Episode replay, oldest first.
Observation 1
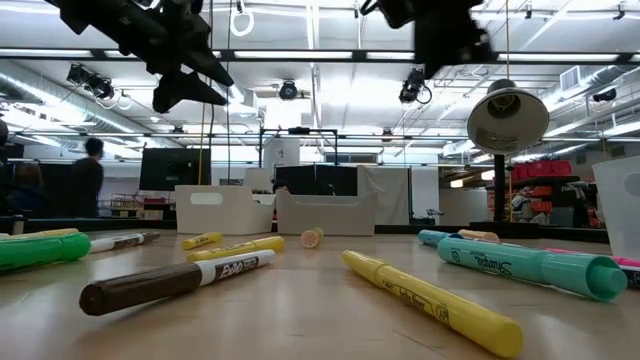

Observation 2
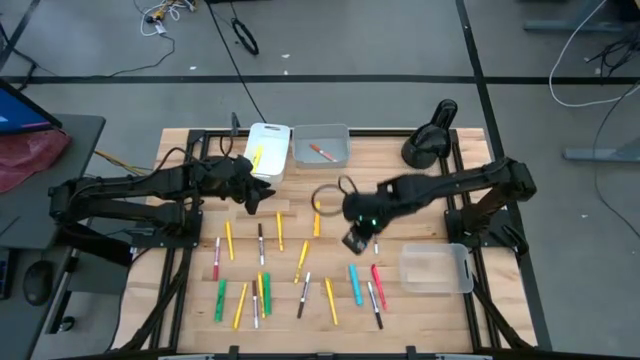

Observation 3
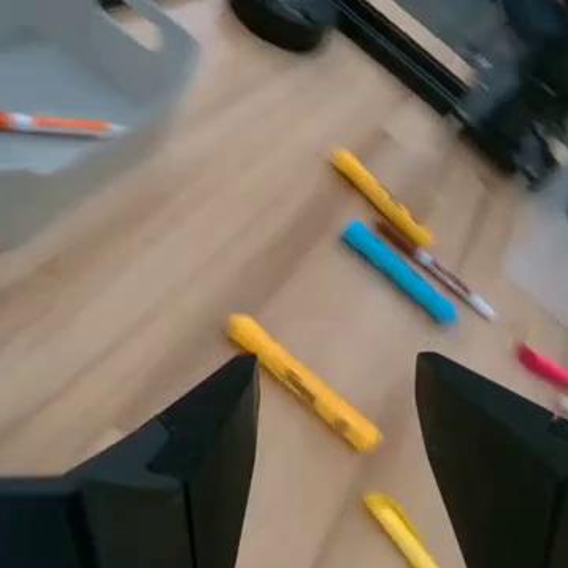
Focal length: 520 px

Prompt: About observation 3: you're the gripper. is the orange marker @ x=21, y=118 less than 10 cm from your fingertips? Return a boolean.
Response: false

